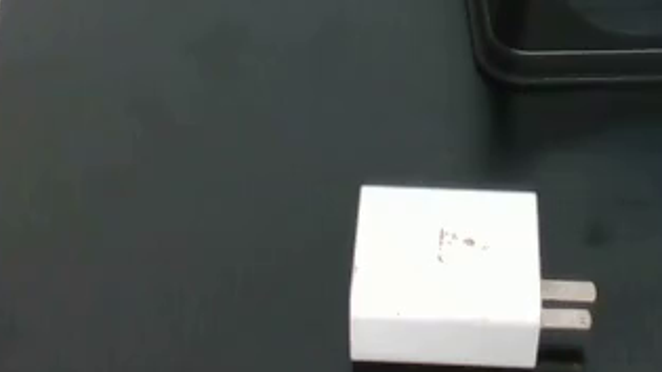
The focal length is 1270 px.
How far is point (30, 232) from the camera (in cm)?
39.2
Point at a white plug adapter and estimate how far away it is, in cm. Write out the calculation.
Position in the image: (450, 291)
Edges: (353, 273), (588, 283)
Apparent size = √((588 - 353)² + (283 - 273)²) = 235 px
Actual size ≈ 6.8 cm
Depth = focal length · actual size / apparent size = 1270 · 6.8 / 235 = 36.7 cm
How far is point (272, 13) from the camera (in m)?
0.478
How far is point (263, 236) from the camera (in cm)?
39.3
